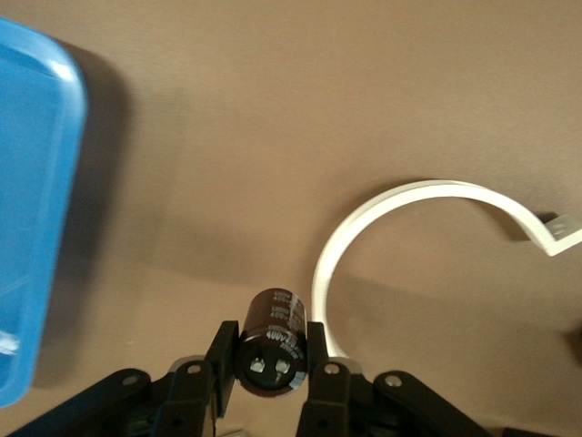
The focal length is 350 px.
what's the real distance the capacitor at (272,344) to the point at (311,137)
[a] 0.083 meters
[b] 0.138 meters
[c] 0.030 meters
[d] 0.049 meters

b

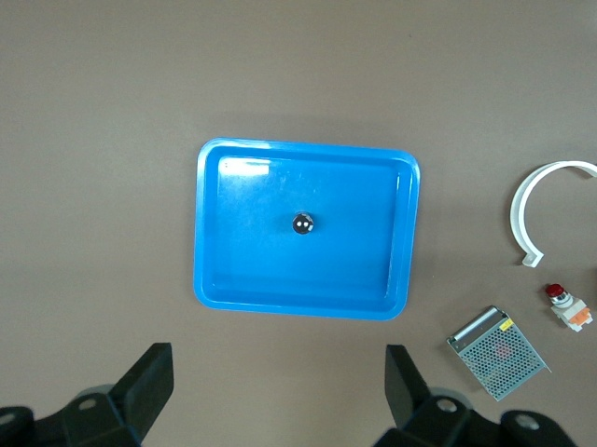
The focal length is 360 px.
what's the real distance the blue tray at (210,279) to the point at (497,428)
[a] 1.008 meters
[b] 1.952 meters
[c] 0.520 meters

c

